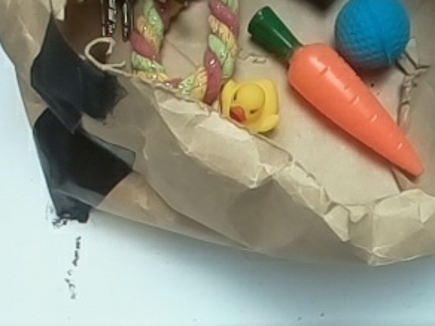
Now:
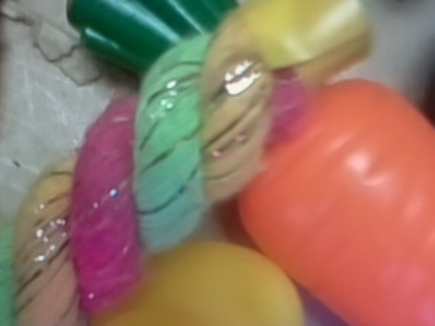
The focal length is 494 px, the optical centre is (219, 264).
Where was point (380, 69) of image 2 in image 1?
[325, 34]
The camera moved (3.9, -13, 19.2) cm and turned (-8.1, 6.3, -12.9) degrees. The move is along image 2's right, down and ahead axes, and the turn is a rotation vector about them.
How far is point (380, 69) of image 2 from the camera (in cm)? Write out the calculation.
Match in image 1: (325, 34)
Lens distortion: too large to triangulate
Depth by eye ≈ 8.2 cm
